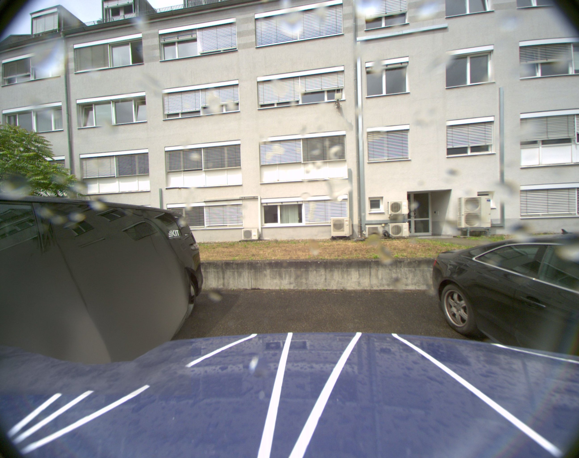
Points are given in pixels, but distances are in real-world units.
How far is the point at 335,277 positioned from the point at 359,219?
575 cm

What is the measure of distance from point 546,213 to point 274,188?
39.2ft

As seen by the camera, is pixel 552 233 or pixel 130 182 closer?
pixel 552 233

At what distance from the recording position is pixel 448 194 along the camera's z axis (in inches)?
371

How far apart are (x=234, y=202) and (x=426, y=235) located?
10273mm

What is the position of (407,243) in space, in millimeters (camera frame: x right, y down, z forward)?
(4824, 503, 8377)

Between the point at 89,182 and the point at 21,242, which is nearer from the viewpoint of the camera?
the point at 21,242

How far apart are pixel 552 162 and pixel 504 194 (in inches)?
94.7

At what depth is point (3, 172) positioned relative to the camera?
7.69 metres

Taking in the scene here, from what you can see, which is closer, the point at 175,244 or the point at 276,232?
the point at 175,244

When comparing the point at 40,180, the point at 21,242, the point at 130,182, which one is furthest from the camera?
the point at 130,182

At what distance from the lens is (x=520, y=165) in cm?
872

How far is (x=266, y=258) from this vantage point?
19.8ft

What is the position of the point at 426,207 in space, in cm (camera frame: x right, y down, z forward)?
(771, -134, 1155)

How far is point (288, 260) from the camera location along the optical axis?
18.1 ft

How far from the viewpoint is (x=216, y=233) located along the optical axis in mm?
10602

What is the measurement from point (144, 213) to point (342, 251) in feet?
35.6

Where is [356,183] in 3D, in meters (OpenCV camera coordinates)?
(3.12, -2.27, 9.62)

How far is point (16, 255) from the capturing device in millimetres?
1590

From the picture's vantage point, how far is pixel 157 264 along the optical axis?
9.56 feet

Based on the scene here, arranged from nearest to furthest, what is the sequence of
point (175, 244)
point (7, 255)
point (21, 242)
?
point (21, 242), point (7, 255), point (175, 244)

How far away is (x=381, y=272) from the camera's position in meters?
4.36

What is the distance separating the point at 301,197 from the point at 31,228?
8.82m
